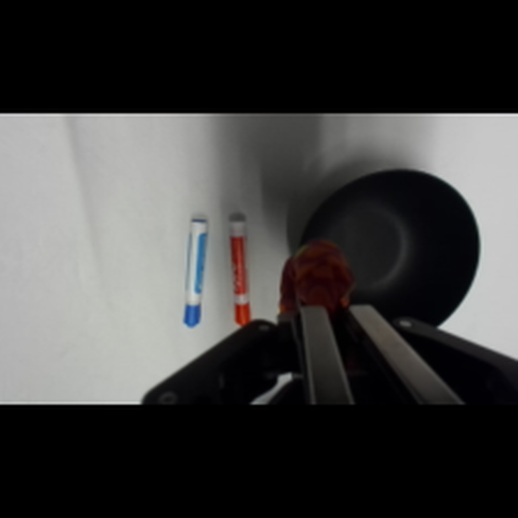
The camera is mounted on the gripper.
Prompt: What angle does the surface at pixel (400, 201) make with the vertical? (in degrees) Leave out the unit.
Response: 31

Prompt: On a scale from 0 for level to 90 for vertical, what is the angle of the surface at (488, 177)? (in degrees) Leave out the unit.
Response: 0

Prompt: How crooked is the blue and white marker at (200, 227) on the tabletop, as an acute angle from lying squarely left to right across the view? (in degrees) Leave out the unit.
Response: 82

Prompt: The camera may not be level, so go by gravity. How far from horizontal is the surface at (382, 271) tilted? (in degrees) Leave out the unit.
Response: 4

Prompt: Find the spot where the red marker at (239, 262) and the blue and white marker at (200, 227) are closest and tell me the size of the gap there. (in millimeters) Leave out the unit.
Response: 25

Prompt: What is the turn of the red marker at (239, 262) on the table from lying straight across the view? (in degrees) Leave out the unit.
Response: 86

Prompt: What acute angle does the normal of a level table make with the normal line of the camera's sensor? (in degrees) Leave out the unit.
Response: 14

